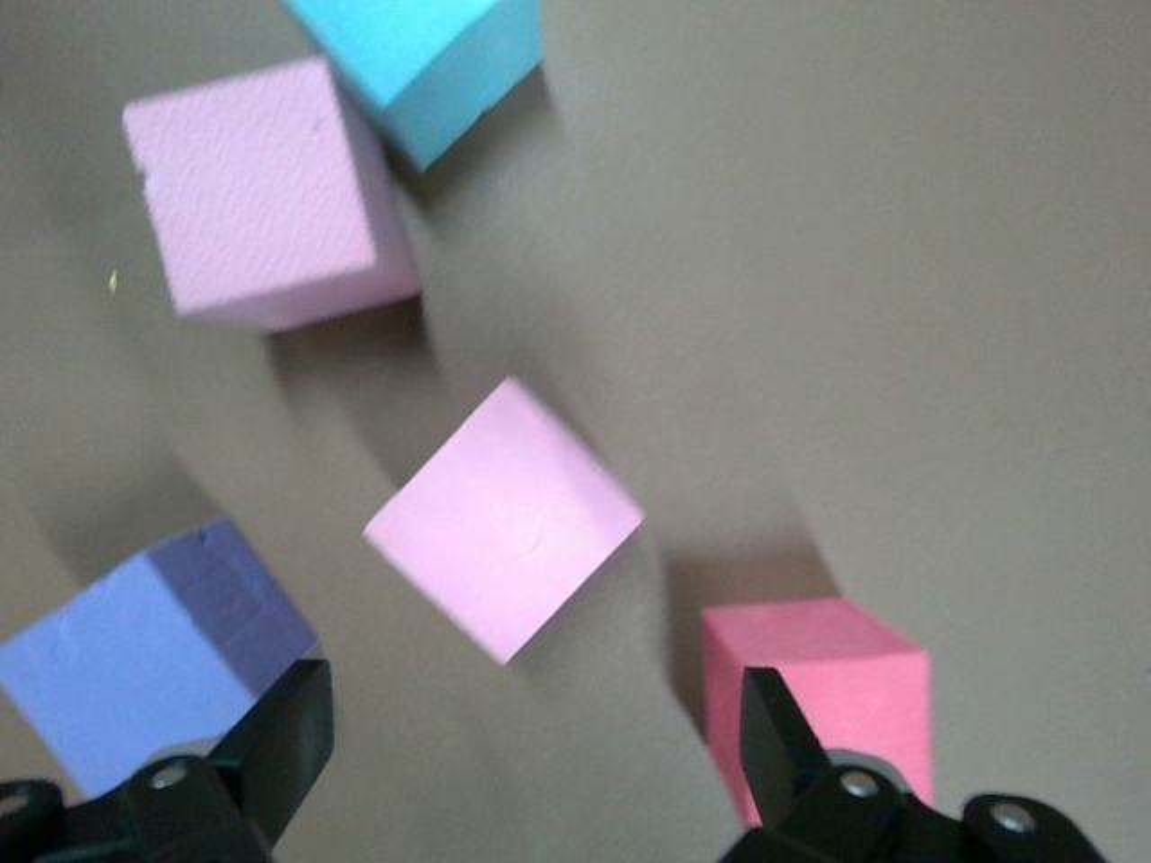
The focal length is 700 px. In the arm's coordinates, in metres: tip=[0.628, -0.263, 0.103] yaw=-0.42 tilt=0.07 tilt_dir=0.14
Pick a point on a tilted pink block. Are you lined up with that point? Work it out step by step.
Tilted pink block: at (506, 518)
Where the gripper would land: (538, 634)
Offset right in the picture ≈ -0.008 m
Offset up in the picture ≈ 0.036 m
Picture right, in the arm's axes = (cos(yaw), sin(yaw)) = (cos(-0.42), sin(-0.42)) = (0.913, -0.408)
Picture up, in the arm's axes = (-sin(yaw), cos(yaw)) = (0.408, 0.913)
Move = offset right · picture right + offset up · picture up = -0.008 · (0.913, -0.408) + 0.036 · (0.408, 0.913) = (0.007, 0.036) m
Target = tip + move = (0.628, -0.263) + (0.007, 0.036) = (0.635, -0.227) m
Distance to move = √(0.007² + 0.036²) = 0.037 m
Lined up (within 0.02 m)? 0.037 ≥ 0.02, so no
